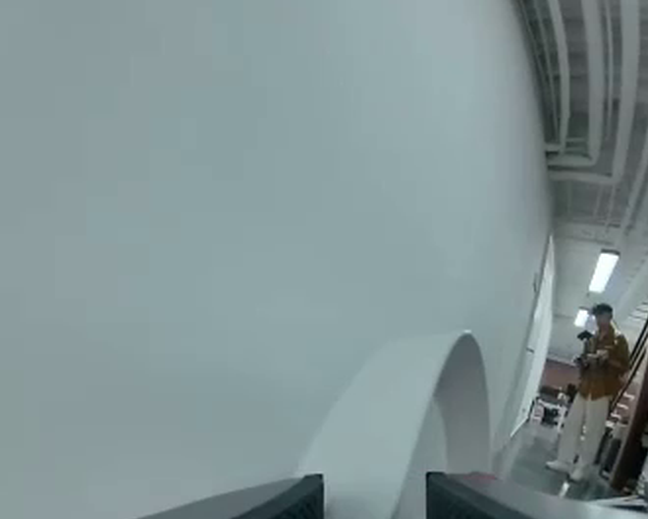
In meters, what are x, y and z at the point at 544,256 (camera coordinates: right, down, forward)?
(1.740, -0.107, 2.013)

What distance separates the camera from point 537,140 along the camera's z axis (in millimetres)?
1369

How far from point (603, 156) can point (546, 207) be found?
54.1 cm

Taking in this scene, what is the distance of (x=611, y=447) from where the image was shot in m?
1.691

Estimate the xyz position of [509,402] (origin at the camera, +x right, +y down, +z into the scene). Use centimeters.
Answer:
(135.0, 99.2, 171.6)

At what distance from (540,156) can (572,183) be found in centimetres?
84.9

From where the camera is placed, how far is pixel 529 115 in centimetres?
117.4

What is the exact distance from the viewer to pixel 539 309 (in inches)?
86.25

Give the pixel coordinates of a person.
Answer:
(597,364)

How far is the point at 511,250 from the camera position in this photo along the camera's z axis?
3.506 ft

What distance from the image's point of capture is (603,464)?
1670 mm

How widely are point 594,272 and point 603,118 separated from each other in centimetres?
236.8

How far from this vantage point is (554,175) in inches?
70.90

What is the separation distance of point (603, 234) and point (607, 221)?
0.816 ft

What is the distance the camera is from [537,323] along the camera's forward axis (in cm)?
216.9
